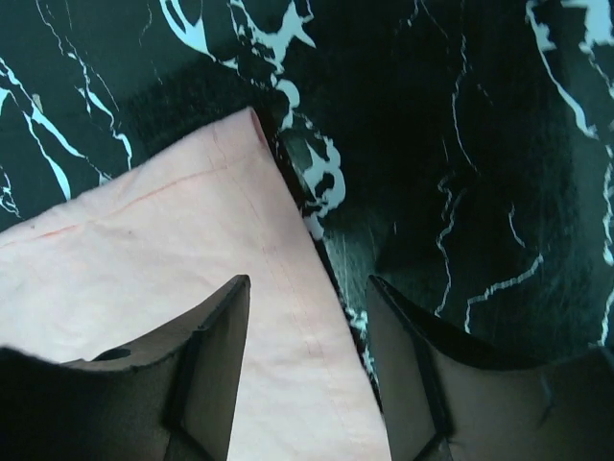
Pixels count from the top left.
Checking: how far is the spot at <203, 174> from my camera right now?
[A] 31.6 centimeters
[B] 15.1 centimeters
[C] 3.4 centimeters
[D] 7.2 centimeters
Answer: [B] 15.1 centimeters
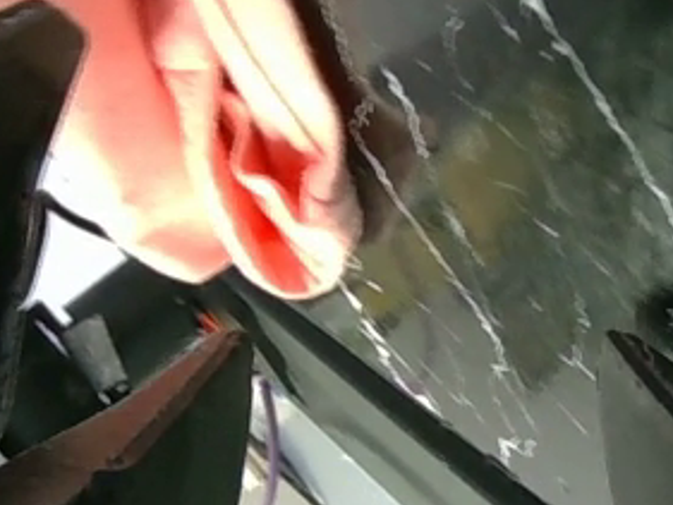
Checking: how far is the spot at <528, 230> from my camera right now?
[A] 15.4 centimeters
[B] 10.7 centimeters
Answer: [A] 15.4 centimeters
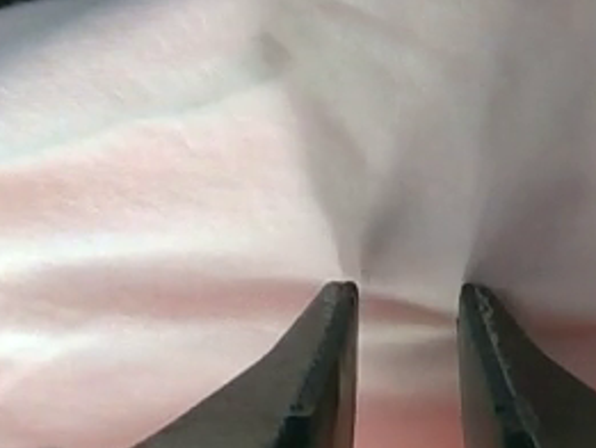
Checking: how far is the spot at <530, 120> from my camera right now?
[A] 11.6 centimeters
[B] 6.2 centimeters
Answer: [A] 11.6 centimeters
